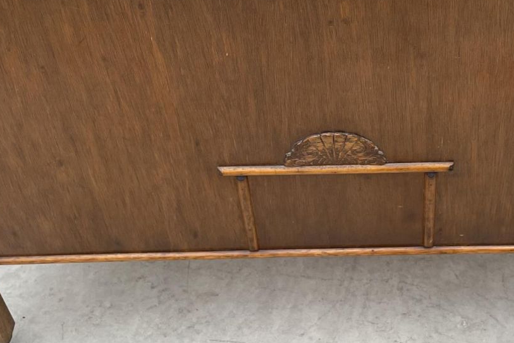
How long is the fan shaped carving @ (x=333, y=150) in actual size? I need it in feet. 0.3 ft
